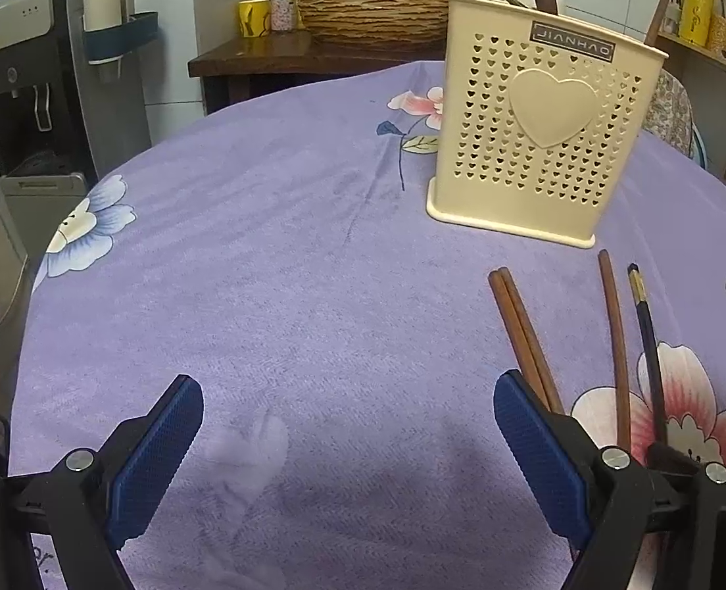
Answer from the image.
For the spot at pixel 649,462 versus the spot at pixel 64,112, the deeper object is the spot at pixel 64,112.
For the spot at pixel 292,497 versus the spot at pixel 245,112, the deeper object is the spot at pixel 245,112.
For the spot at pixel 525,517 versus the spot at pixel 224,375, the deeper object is the spot at pixel 224,375.
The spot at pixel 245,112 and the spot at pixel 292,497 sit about 399 millimeters from each other.
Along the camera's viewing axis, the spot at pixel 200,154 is 329 millimeters out.
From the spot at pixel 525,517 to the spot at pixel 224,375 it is 148 millimeters.
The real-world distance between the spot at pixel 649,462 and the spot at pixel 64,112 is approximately 919 millimeters.
